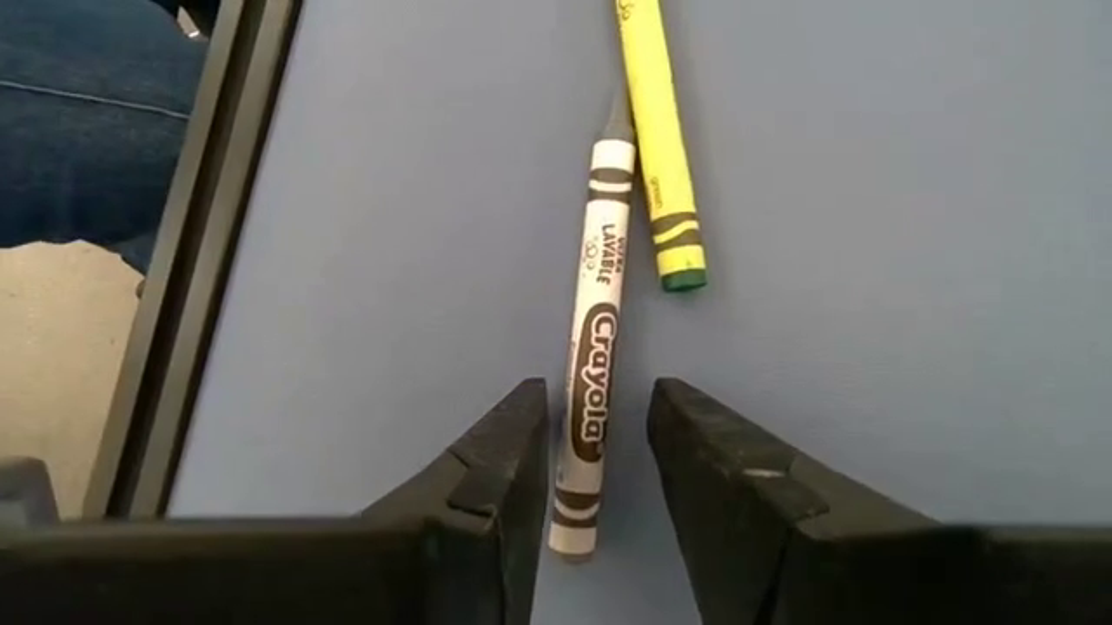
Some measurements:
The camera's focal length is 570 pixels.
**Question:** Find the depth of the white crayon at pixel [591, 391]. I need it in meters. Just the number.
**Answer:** 0.100

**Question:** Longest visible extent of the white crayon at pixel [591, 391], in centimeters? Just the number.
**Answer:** 8.0

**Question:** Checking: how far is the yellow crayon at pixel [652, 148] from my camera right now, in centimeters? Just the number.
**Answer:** 10.3

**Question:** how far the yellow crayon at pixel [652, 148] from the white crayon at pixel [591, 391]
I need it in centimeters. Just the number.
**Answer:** 4.5

